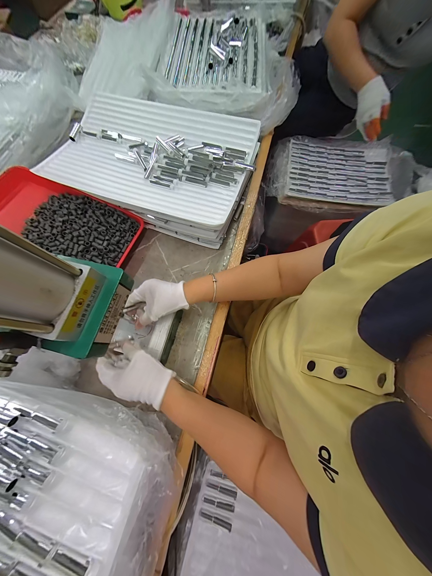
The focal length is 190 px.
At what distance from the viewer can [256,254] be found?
1224 mm

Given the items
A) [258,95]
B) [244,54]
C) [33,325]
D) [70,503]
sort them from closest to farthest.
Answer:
[33,325] < [70,503] < [258,95] < [244,54]

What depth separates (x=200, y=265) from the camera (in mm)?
499

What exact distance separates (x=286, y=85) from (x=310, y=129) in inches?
15.76

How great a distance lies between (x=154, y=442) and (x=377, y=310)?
338 mm

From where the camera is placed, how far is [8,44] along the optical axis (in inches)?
26.67

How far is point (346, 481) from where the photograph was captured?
6.64 inches

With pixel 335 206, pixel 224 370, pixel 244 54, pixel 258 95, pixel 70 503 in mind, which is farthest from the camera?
pixel 335 206

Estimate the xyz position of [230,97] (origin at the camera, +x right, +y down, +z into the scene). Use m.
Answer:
(0.042, -0.558, 0.549)

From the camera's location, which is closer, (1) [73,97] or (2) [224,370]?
(2) [224,370]

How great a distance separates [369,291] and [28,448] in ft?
1.682

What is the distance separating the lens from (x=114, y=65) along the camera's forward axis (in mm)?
700

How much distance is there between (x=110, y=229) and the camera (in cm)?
49.3

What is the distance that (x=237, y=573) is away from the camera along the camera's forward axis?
0.422m

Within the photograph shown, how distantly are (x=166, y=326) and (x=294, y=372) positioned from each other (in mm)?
258

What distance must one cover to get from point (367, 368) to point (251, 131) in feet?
1.866

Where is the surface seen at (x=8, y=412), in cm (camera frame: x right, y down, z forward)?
(-32.9, 19.7, 29.7)

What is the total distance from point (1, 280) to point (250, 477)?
368mm

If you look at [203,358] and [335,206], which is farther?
[335,206]

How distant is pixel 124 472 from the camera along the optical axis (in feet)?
0.877

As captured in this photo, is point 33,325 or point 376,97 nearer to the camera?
point 33,325

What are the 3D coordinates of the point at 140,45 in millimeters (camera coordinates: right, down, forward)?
(-267, -858, 665)

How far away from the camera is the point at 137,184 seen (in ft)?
1.531
